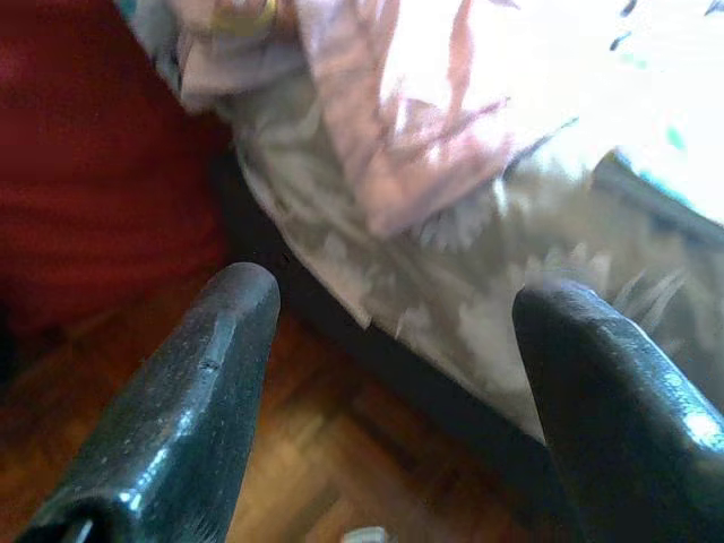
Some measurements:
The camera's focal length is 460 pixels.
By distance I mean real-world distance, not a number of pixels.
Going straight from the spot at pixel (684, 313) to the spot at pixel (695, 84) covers 0.251 meters.
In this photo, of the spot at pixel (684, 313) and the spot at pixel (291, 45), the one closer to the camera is the spot at pixel (684, 313).
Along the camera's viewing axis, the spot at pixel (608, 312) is 0.078 meters out.
